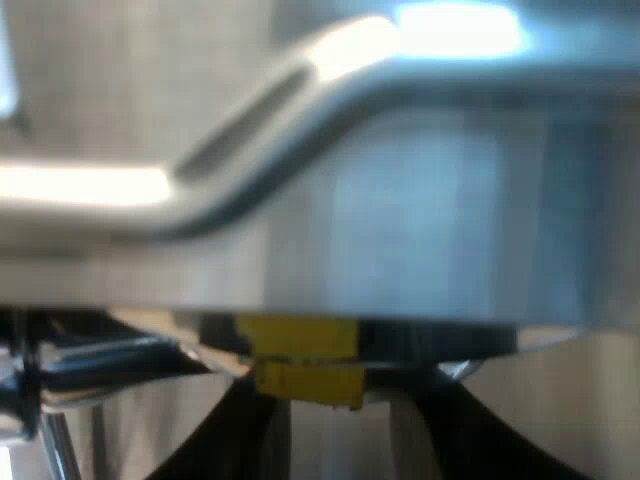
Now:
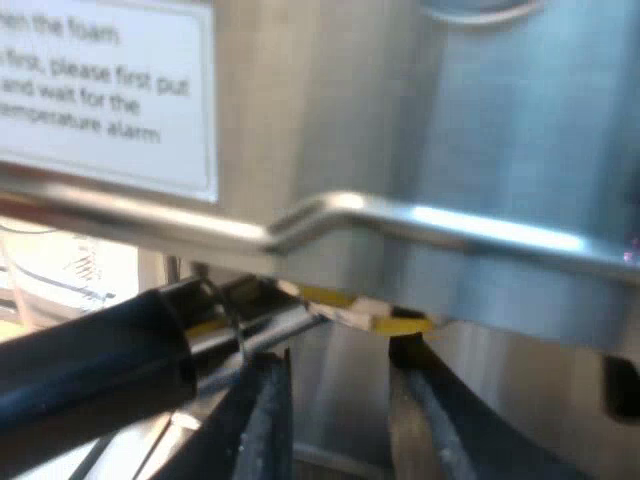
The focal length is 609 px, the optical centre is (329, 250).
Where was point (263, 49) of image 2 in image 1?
out of view
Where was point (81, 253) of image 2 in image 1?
out of view
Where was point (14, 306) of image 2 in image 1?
out of view
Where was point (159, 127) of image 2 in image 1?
out of view
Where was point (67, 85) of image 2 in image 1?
out of view
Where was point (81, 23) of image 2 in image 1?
out of view
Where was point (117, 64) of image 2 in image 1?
out of view
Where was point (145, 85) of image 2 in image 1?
out of view
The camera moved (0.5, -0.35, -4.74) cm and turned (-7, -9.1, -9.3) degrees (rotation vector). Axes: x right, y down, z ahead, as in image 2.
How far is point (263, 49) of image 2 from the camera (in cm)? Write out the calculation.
Match in image 1: out of view, so can't triangulate
Estimated depth ≈ 7.1 cm
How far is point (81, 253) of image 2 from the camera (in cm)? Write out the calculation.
Match in image 1: out of view, so can't triangulate
Estimated depth ≈ 31.9 cm
